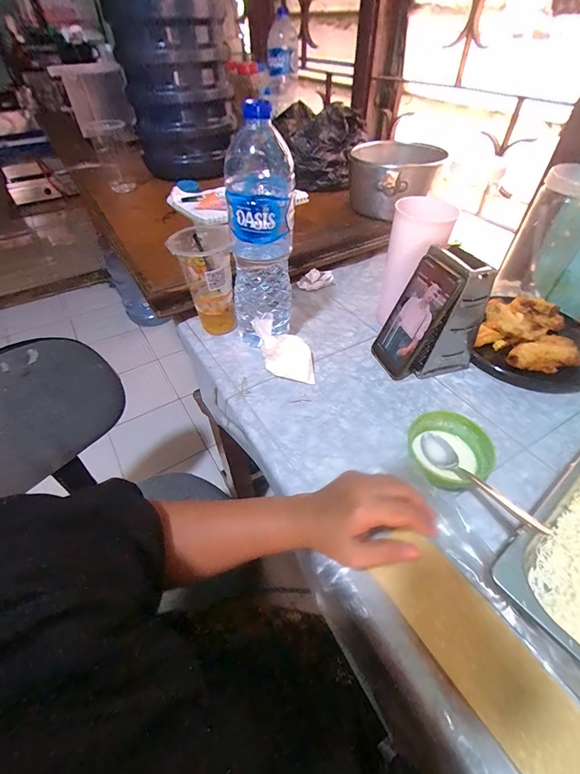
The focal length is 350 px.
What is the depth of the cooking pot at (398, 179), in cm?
72.6
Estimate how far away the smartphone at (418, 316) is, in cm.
50.0
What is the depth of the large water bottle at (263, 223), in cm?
48.1
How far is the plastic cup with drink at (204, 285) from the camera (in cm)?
57.3
